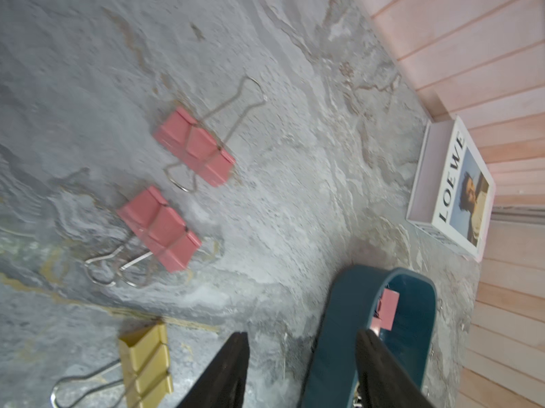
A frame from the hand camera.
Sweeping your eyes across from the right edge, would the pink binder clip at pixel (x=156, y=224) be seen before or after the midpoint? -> After
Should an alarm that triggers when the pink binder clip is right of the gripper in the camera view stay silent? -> Yes
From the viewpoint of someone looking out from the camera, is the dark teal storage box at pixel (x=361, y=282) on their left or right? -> Right
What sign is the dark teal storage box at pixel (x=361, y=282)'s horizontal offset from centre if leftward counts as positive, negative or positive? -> Negative
